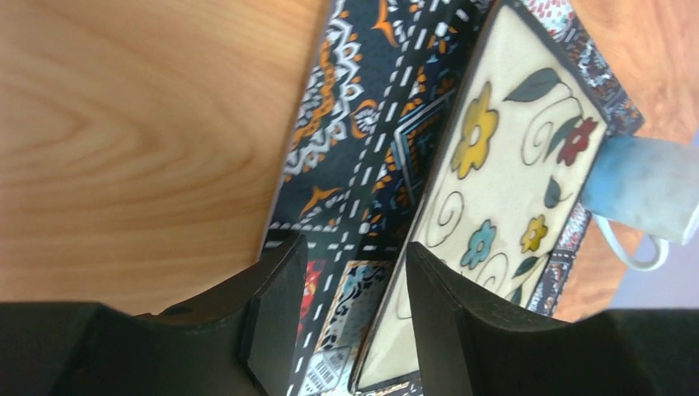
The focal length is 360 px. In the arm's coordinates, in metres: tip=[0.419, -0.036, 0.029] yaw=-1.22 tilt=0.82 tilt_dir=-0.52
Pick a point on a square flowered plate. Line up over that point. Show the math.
Square flowered plate: pixel (527, 124)
Spot straight below the gripper: (331, 232)
Error right in the picture ≈ 0.138 m
Error up in the picture ≈ 0.038 m
Picture right, in the arm's axes = (cos(yaw), sin(yaw)) = (cos(-1.22), sin(-1.22)) = (0.344, -0.939)
Picture up, in the arm's axes = (-sin(yaw), cos(yaw)) = (0.939, 0.344)
Move = error right × picture right + error up × picture up = 0.138 × (0.344, -0.939) + 0.038 × (0.939, 0.344) = (0.083, -0.117) m
Goal = tip + move = (0.419, -0.036) + (0.083, -0.117) = (0.502, -0.153) m
Length of the move = √(0.083² + (-0.117)²) = 0.143 m
Already lined up (within 0.02 m)? 0.143 ≥ 0.02, so no
